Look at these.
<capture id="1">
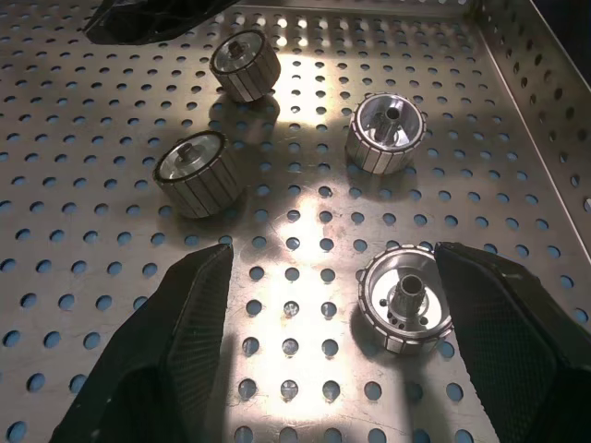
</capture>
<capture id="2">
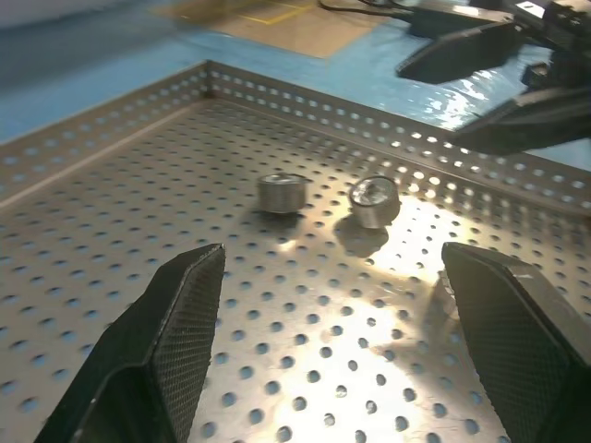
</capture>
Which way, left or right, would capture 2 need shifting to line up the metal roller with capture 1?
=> Left.
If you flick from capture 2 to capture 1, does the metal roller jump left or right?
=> Left.
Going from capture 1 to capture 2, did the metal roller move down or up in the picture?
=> Down.
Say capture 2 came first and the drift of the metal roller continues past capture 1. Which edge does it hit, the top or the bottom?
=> The top.
